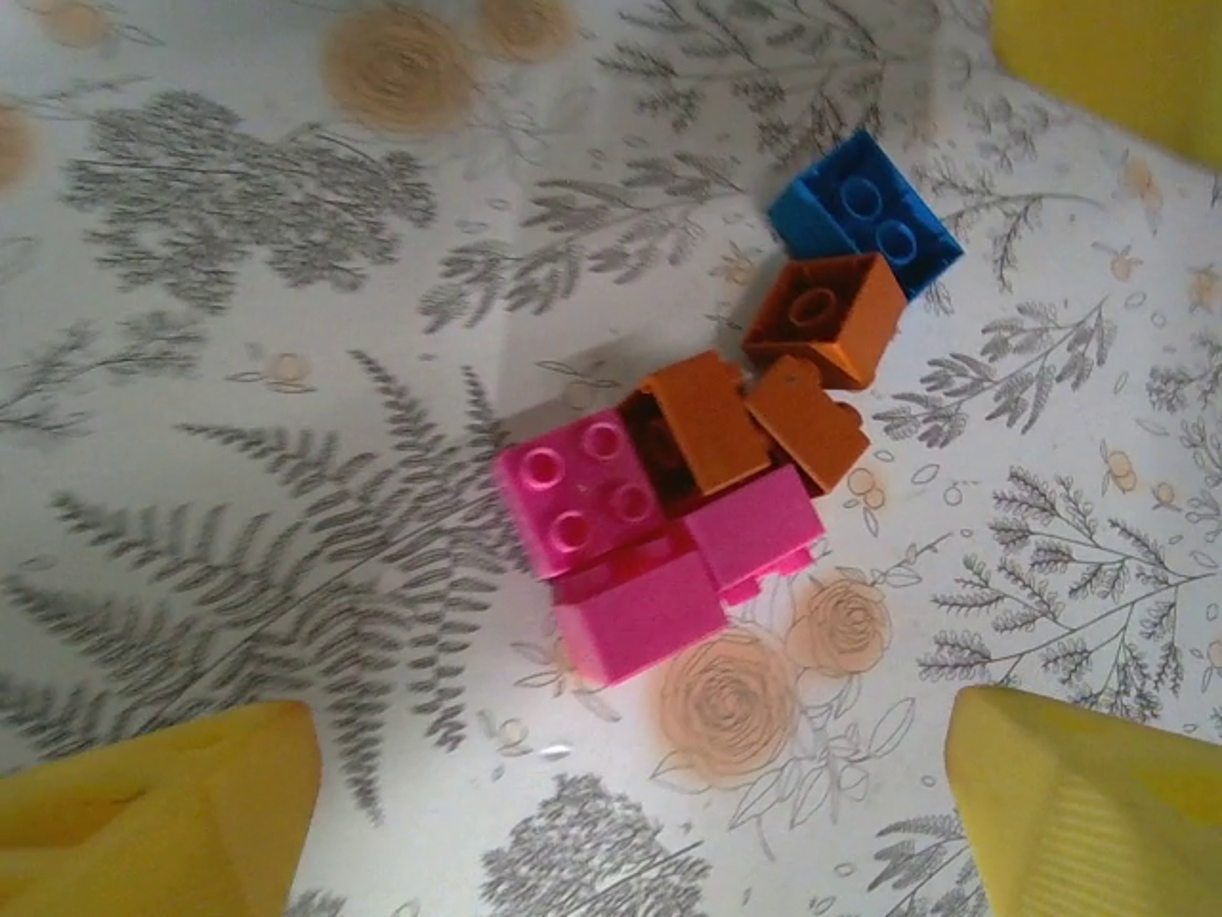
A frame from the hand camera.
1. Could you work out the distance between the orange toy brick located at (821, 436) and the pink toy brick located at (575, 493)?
2.4 inches
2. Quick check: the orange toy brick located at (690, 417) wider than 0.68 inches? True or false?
true
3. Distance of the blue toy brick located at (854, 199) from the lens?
I'd estimate 8.6 inches.
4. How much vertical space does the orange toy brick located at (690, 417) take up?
Its top is 1.2 inches up.
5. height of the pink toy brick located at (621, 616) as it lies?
It stands 1.2 inches high.
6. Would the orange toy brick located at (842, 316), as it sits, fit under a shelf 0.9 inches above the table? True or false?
false
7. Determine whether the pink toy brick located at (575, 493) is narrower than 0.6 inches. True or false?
false
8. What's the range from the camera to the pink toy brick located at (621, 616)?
Close to 6.3 inches.
